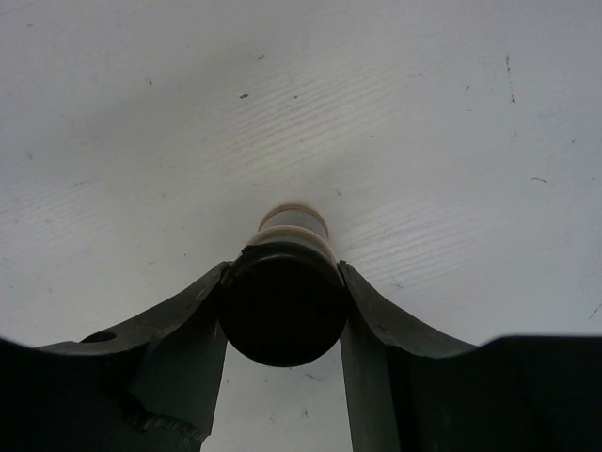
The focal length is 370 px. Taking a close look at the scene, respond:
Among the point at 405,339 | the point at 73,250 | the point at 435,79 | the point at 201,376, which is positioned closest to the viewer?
the point at 405,339

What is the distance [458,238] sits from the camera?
0.213 meters

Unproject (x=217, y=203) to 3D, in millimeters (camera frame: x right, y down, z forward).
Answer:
(-48, -16, 211)

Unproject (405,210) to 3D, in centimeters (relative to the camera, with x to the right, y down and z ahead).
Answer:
(6.0, -1.2, 21.0)

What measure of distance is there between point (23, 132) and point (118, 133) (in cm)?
5.4

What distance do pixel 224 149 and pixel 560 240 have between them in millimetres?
200

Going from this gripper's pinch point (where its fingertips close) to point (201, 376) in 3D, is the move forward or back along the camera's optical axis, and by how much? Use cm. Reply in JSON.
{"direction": "back", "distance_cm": 5.0}

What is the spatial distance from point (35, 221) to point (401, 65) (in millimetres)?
226

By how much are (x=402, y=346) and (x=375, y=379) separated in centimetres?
1.3

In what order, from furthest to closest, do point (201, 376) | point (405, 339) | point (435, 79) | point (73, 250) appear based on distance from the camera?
point (73, 250)
point (435, 79)
point (201, 376)
point (405, 339)

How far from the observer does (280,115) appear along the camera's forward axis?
201 mm

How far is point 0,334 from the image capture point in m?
0.228

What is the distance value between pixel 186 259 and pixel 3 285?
11.5cm

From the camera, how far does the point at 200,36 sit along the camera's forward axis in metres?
0.194

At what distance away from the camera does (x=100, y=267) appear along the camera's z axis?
219 millimetres

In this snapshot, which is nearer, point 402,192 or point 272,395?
point 402,192

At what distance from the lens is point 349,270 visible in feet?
0.446

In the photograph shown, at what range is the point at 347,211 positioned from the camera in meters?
0.211

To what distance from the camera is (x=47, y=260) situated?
0.717 ft

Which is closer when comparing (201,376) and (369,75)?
(201,376)

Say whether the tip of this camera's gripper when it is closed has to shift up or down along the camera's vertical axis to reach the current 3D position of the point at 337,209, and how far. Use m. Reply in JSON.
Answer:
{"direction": "up", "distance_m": 0.029}

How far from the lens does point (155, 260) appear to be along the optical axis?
218 mm

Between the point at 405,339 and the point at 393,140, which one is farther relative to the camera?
the point at 393,140

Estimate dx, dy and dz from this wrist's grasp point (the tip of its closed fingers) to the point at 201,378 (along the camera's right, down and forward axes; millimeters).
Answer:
(-21, 23, -50)

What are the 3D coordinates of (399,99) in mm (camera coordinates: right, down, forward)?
(53, -72, 199)

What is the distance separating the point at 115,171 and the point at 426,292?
7.64 inches

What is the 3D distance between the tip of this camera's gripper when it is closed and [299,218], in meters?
0.040
